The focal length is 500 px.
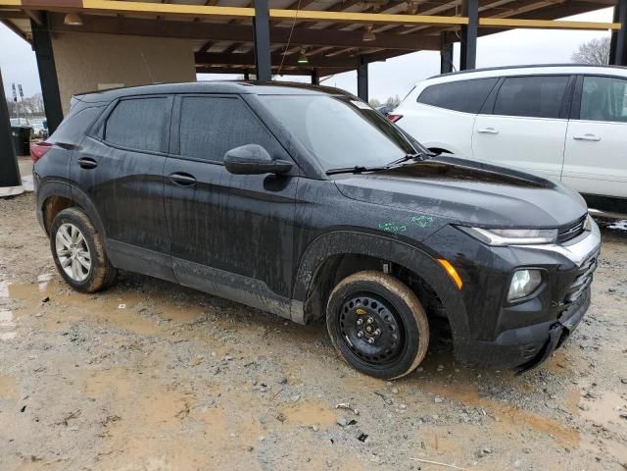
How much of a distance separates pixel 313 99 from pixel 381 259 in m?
1.39

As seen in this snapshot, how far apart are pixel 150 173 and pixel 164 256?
628 mm

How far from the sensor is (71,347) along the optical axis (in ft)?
11.5

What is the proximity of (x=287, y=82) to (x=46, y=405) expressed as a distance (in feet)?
8.87

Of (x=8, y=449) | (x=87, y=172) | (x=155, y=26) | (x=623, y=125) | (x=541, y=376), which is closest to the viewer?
(x=8, y=449)

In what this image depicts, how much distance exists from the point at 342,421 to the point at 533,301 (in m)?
1.18

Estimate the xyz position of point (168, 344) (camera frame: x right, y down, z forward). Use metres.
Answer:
(-1.03, 0.78, 3.54)

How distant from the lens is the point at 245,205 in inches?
127

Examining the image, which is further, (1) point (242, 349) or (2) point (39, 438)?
(1) point (242, 349)

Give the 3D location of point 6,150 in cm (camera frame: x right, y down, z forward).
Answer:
(-560, -154, 906)

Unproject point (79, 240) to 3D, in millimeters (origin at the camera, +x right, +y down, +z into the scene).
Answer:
(-2039, 47, 4340)

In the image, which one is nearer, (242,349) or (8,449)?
(8,449)

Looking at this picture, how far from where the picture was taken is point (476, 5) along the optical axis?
10438 millimetres

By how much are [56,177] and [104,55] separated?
30.2 ft

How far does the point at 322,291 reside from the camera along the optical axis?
10.4 feet

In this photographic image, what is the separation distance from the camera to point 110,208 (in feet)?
13.1

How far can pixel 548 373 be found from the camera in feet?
10.1

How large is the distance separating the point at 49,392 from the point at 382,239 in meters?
2.17

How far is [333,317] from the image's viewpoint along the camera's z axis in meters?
3.10

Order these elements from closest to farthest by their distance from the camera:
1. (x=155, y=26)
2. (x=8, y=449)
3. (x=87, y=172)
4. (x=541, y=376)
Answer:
(x=8, y=449)
(x=541, y=376)
(x=87, y=172)
(x=155, y=26)

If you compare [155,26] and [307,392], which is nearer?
[307,392]

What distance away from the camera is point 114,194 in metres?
3.93

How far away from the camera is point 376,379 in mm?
3012
